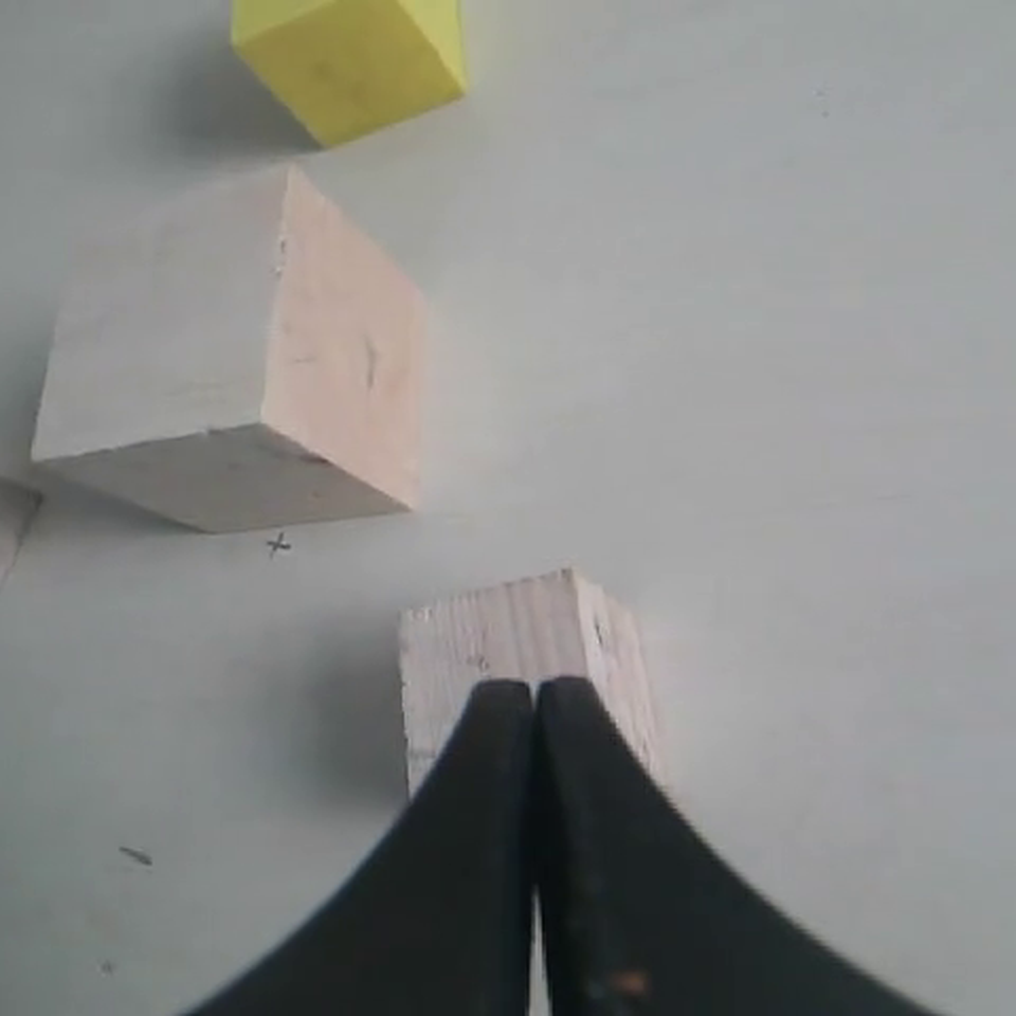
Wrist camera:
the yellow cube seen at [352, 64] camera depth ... 36.7 cm
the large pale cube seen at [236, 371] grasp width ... 11.1 cm
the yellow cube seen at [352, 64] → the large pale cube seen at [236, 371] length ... 15.0 cm
